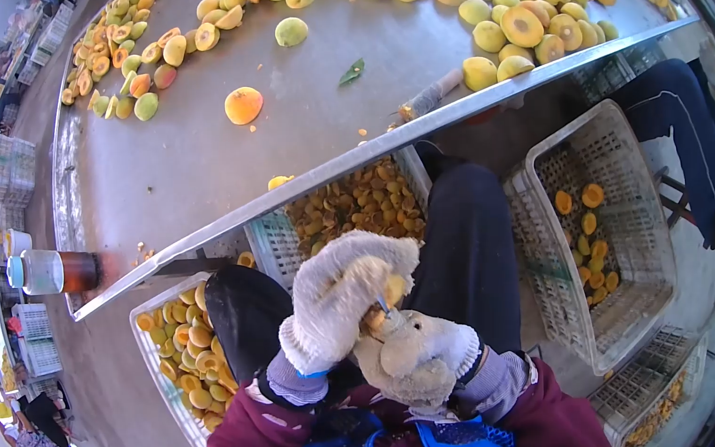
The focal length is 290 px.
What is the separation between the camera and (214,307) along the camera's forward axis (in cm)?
42.4

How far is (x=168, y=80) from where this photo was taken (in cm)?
46.6

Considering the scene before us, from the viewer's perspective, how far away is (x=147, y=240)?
0.450 m

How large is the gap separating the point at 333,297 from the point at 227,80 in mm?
450

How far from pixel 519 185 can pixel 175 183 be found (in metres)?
0.681

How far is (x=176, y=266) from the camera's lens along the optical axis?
561 mm

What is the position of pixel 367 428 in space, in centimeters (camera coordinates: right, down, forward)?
(1.7, 23.4, 27.0)

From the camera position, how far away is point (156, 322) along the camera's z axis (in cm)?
61.7

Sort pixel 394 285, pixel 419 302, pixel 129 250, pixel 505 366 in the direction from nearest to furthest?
1. pixel 394 285
2. pixel 505 366
3. pixel 419 302
4. pixel 129 250

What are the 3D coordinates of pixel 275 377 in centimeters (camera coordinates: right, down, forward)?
(-7.5, 15.0, 24.4)

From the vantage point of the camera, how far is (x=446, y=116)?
328mm

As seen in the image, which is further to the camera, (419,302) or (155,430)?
(155,430)

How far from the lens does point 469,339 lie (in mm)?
261

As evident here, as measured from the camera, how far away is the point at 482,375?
262 millimetres

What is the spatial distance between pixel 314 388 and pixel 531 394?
0.247 meters

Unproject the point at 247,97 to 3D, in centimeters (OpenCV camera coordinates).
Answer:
(-16.7, -19.4, 39.3)

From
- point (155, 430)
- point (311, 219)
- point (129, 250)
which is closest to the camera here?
point (129, 250)

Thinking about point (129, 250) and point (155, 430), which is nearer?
point (129, 250)

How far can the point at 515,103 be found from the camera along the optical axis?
56.5 centimetres

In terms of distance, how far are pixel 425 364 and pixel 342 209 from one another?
1.874ft

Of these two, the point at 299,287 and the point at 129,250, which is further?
the point at 129,250

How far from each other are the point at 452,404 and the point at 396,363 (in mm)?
180

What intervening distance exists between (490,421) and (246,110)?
54.2 cm
